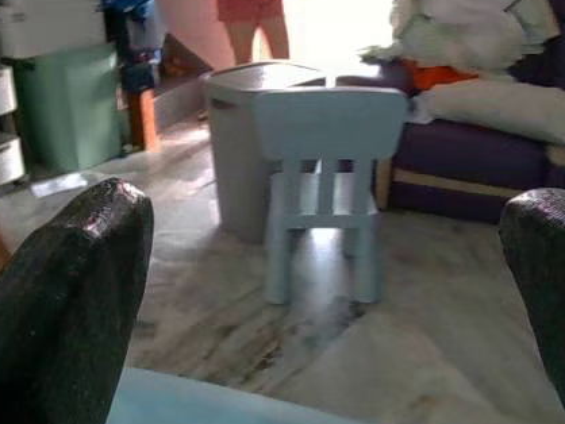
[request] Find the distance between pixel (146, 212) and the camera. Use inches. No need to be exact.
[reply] 5 inches.
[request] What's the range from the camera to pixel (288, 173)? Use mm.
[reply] 1488 millimeters.
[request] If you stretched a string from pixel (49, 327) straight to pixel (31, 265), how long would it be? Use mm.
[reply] 10 millimeters.
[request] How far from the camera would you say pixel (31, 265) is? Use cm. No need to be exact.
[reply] 7 centimeters.
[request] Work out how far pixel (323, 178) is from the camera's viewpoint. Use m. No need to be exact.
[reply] 1.49 meters.
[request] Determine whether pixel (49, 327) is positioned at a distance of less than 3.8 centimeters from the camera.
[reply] No.
